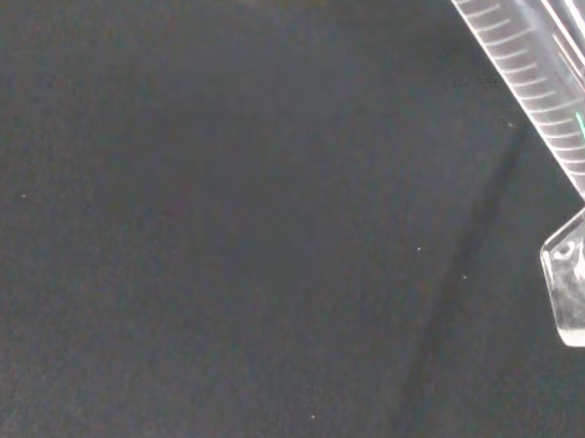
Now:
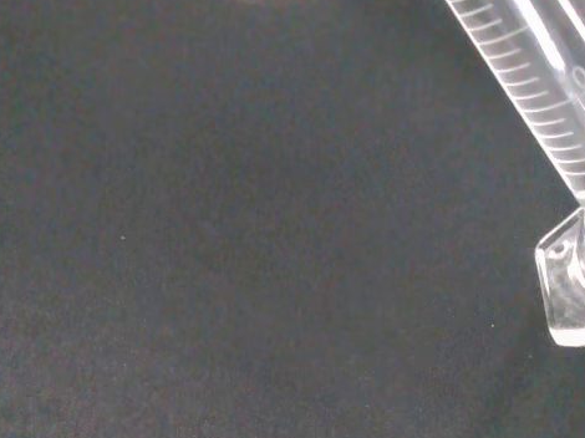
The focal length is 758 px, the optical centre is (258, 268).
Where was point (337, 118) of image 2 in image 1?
[231, 61]
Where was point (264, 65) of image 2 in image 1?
[151, 18]
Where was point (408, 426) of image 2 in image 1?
[341, 362]
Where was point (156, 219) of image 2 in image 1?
[56, 177]
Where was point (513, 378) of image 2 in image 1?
[448, 303]
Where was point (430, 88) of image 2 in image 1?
[322, 22]
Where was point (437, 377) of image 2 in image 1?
[366, 309]
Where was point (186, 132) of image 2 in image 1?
[79, 90]
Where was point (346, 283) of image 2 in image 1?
[259, 221]
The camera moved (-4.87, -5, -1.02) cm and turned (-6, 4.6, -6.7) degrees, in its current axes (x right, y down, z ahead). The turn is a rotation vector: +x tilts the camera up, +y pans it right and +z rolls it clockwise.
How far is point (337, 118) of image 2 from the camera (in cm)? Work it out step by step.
In image 1: (231, 61)
Lens distortion: small
Without the rotation = (231, 61) rotated by (6, -4.6, 6.7) degrees = (198, -34)
Parallax in y = -34 - 118 = -152 px
Pixels from centre = -34 - 268 = -302 px
Depth = (focal length * move down - pixels from centre * move ahead) / parallax = (758 * (-5) - (-302) * (-1.02)) / (-152) = (-3790 - 308.04) / (-152) = -4098.04 / (-152) = 27.0 cm
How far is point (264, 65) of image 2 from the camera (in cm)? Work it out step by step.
In image 1: (151, 18)
Lens distortion: small
Without the rotation = (151, 18) rotated by (6, -4.6, 6.7) degrees = (119, -93)
Parallax in y = -93 - 65 = -158 px
Pixels from centre = -93 - 268 = -361 px
Depth = (focal length * move down - pixels from centre * move ahead) / parallax = (758 * (-5) - (-361) * (-1.02)) / (-158) = (-3790 - 368.22) / (-158) = -4158.22 / (-158) = 26.3 cm
